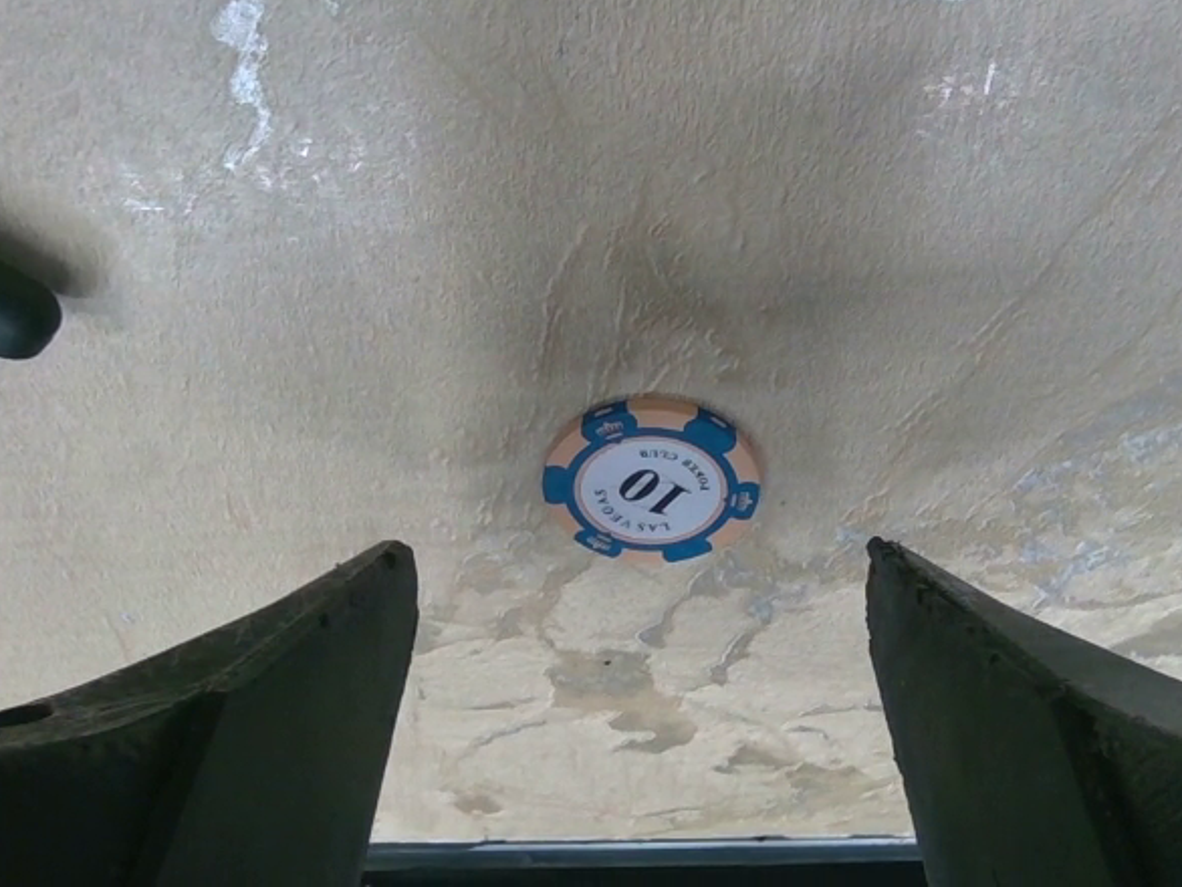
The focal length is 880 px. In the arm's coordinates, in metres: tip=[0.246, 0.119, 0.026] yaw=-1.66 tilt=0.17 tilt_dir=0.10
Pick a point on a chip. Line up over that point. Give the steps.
Chip: pixel (650, 478)
Spot straight below the gripper: (644, 498)
Error right in the image ≈ 0.002 m
Error up in the image ≈ 0.005 m
Image right, in the arm's axes = (cos(yaw), sin(yaw)) = (cos(-1.66), sin(-1.66)) = (-0.089, -0.996)
Image up, in the arm's axes = (-sin(yaw), cos(yaw)) = (0.996, -0.089)
Move = error right × image right + error up × image up = 0.002 × (-0.089, -0.996) + 0.005 × (0.996, -0.089) = (0.005, -0.002) m
New position = tip + move = (0.246, 0.119) + (0.005, -0.002) = (0.251, 0.117) m
Length of the move = √(0.005² + (-0.002)²) = 0.005 m
Lined up already (within 0.02 m)? 0.005 < 0.02, so yes
